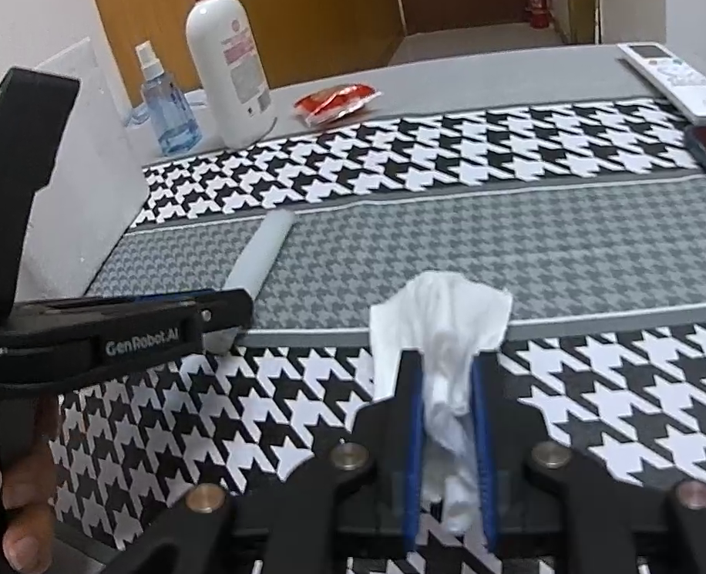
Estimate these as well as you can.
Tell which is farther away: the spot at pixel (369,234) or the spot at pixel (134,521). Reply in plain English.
The spot at pixel (369,234) is the farther one.
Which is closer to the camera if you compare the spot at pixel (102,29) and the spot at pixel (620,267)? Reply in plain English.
The spot at pixel (620,267) is in front.
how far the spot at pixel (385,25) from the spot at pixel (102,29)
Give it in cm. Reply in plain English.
~213.8 cm
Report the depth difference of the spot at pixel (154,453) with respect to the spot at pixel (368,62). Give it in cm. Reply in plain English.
Just about -240.9 cm.
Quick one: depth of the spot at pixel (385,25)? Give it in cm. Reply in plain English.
It's 295.8 cm away.
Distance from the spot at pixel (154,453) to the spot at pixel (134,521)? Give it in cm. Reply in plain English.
About 3.6 cm, straight-line.
